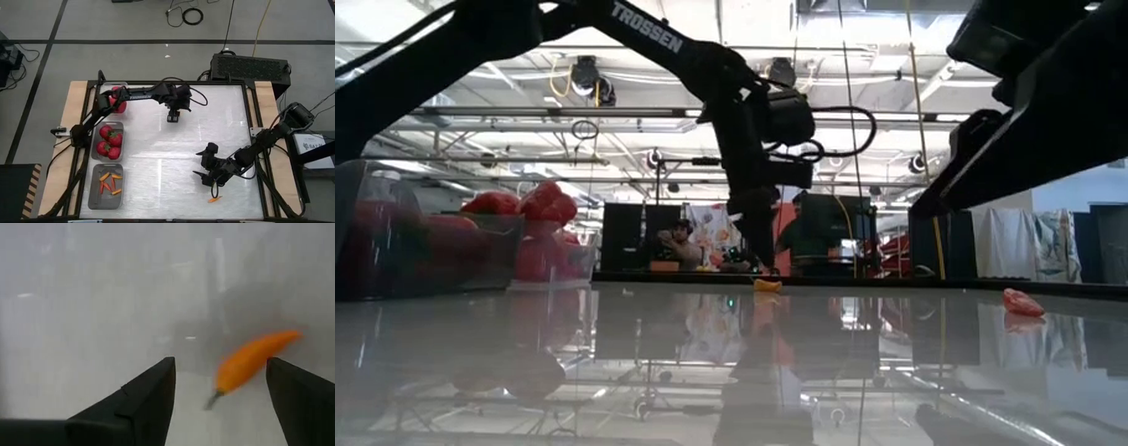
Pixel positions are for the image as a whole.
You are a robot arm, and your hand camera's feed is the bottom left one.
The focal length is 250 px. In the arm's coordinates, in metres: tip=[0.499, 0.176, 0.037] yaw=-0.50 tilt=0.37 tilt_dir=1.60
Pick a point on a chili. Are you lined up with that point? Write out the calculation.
Chili: at (252, 360)
Spot straight below the gripper: (228, 364)
Error right in the image ≈ 0.012 m
Error up in the image ≈ 0.002 m
Image right, in the arm's axes = (cos(yaw), sin(yaw)) = (cos(-0.50), sin(-0.50)) = (0.878, -0.479)
Image up, in the arm's axes = (-sin(yaw), cos(yaw)) = (0.479, 0.878)
Move = error right × image right + error up × image up = 0.012 × (0.878, -0.479) + 0.002 × (0.479, 0.878) = (0.011, -0.004) m
New position = tip + move = (0.499, 0.176) + (0.011, -0.004) = (0.510, 0.172) m
Length of the move = √(0.011² + (-0.004)²) = 0.012 m
Lined up (within 0.02 m)? 0.012 < 0.02, so yes
